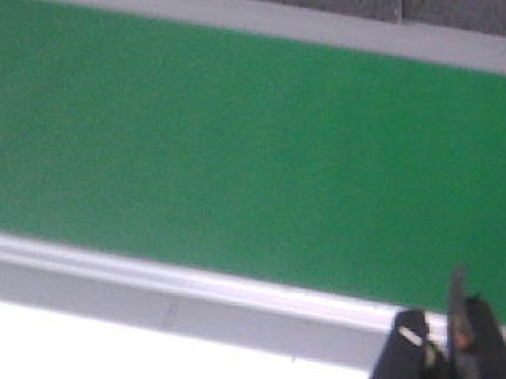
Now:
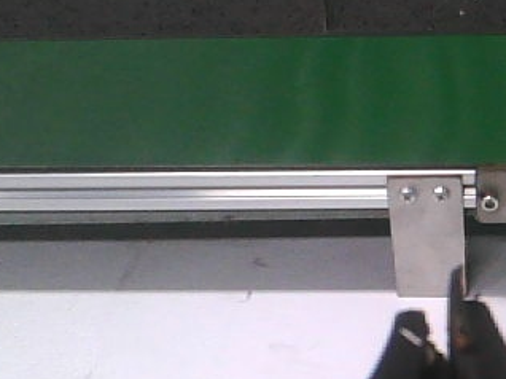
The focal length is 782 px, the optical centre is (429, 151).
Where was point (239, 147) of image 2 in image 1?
[298, 252]
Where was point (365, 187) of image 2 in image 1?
hidden
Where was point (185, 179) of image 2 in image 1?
[240, 289]
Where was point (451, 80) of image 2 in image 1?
out of view
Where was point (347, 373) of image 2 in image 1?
out of view
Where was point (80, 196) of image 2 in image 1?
[130, 279]
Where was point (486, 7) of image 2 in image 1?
out of view
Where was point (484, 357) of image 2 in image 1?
on the gripper
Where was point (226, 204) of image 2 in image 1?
[280, 313]
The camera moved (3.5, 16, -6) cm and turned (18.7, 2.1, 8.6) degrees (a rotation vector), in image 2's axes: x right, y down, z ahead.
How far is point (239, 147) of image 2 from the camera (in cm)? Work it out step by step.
Same point in image 1: (298, 252)
Lens distortion: small
With the camera's turn undone = (298, 252) rotated by (-18.7, -2.1, -8.6) degrees = (292, 558)
Parallax in y = 558 − 147 = 411 px
Pixels from centre = 558 − 151 = 407 px
Depth = (focal length × move down − pixels from centre × move ahead) / parallax = (782 × 16 − 407 × (-6)) / 411 = (12512 − (-2442)) / 411 = 14954 / 411 = 36.4 cm
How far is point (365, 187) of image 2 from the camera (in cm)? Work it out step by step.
Same point in image 1: hidden, so can't triangulate
Depth ≈ 34.7 cm
